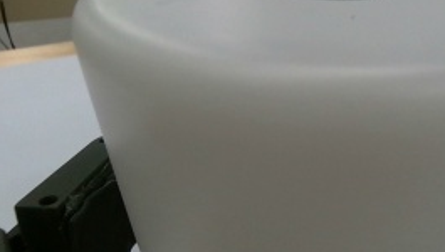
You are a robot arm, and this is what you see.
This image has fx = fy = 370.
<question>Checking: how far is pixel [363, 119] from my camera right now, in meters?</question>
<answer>Approximately 0.036 m.</answer>
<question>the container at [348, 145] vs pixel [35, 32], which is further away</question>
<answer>Pixel [35, 32].</answer>
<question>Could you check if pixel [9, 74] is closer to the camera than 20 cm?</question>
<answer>No.</answer>
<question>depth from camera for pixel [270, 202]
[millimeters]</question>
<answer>Approximately 44 mm.</answer>
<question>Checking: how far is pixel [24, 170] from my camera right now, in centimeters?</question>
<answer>Approximately 25.7 cm.</answer>
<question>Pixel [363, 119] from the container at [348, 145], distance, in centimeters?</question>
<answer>Approximately 0.3 cm.</answer>
